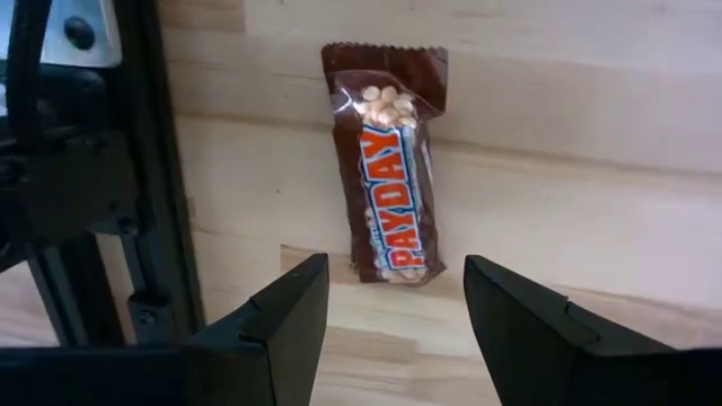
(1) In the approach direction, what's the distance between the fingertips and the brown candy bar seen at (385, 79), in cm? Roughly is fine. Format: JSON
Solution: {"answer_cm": 3}
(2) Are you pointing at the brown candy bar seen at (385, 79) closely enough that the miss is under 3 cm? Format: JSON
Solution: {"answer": false}
